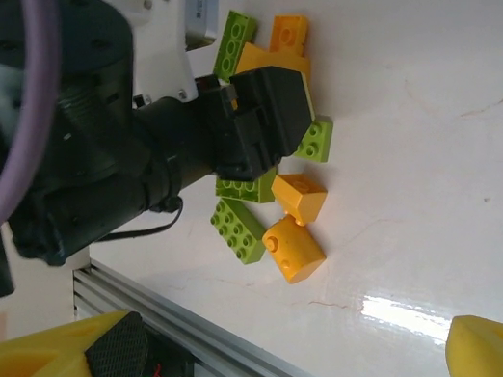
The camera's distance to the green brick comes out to 35.3 cm.
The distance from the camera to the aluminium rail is 42.0 cm.
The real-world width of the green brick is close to 3.8 cm.
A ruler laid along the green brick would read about 6.8 cm.
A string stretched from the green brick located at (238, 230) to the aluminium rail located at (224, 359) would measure 16.6 cm.
